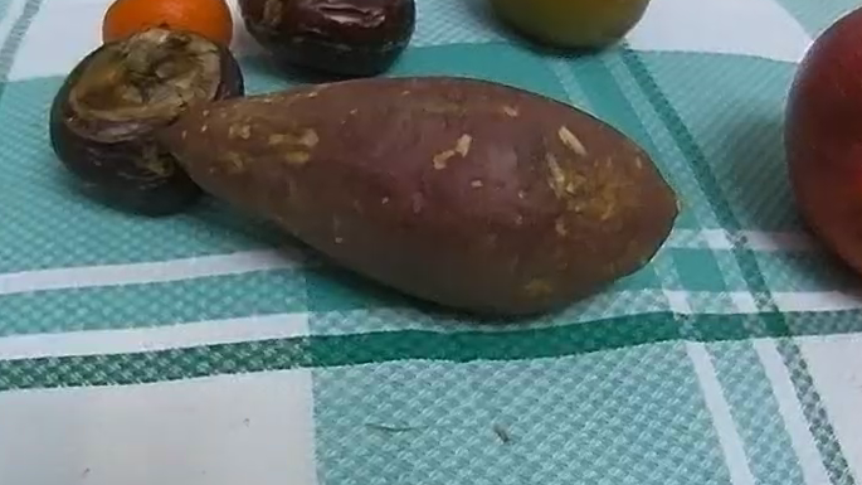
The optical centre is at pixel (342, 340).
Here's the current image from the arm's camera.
x, y, z in centimetres of the sweet potato relative to the camera (x right, y down, z forward)? (1.3, -2.1, 11.9)
